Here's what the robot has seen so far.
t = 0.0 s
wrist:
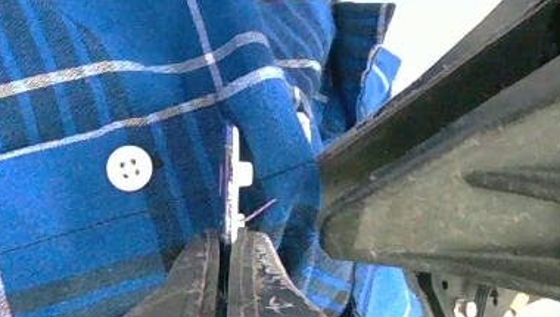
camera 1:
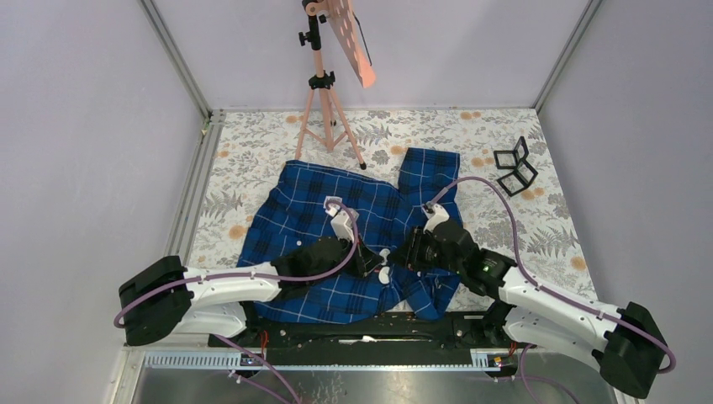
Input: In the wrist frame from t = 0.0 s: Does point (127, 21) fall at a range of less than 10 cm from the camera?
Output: No.
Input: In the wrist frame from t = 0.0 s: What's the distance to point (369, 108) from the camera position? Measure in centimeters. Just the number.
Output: 28.7
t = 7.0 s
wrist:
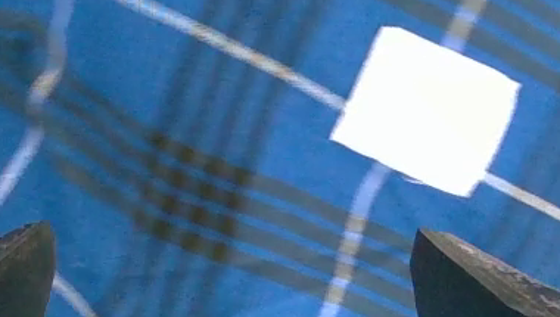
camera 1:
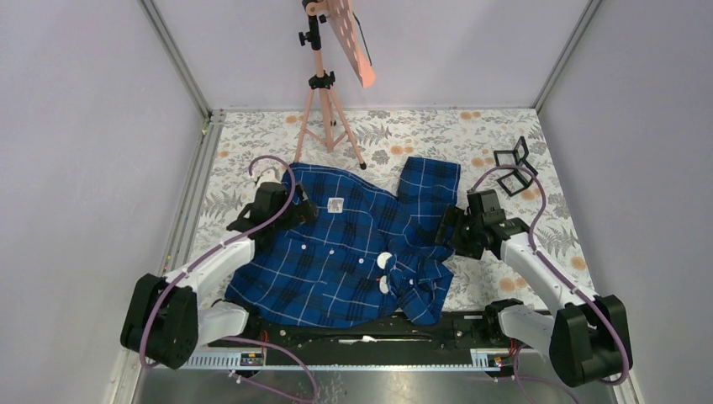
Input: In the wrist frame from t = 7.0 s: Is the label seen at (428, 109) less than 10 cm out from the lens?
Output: No.
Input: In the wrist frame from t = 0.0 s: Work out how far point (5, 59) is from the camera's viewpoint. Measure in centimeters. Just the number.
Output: 17.4
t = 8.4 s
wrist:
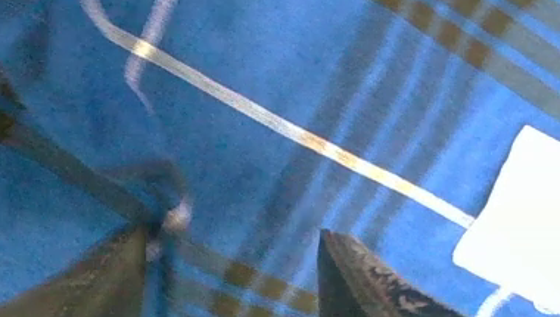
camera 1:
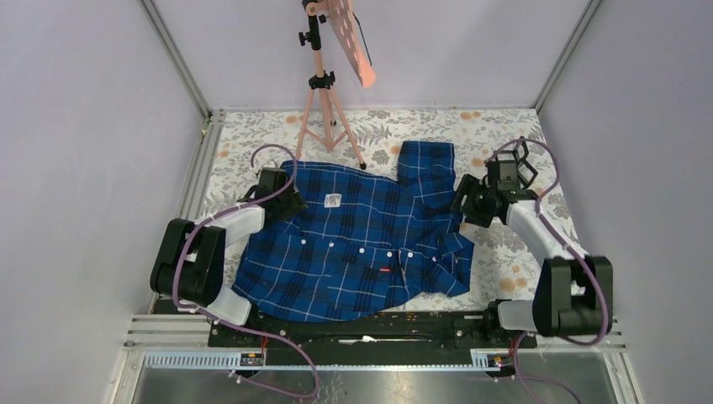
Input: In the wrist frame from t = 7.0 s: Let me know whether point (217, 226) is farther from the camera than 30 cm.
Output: No.
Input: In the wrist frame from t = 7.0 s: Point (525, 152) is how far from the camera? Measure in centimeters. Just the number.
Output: 25.2
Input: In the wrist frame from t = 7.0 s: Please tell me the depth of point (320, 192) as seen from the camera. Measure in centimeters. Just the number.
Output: 22.1
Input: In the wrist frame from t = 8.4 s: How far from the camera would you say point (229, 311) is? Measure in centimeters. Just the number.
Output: 15.2
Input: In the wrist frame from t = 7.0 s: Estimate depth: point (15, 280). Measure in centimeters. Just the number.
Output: 12.2
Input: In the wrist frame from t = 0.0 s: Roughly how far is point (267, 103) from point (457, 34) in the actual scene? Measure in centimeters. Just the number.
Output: 27.0
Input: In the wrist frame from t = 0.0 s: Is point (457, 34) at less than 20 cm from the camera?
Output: No.
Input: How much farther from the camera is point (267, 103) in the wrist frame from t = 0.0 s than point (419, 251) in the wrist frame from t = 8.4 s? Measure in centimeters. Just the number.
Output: 3.1
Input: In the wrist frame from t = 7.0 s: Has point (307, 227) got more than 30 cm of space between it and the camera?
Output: No.
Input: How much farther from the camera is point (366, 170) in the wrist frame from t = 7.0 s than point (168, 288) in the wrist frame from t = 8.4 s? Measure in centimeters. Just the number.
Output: 8.2
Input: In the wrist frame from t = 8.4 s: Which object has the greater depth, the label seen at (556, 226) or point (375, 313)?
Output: label seen at (556, 226)
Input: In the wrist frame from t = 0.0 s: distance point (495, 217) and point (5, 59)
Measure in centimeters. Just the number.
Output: 13.5
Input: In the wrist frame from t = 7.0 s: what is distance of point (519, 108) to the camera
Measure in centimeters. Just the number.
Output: 24.9
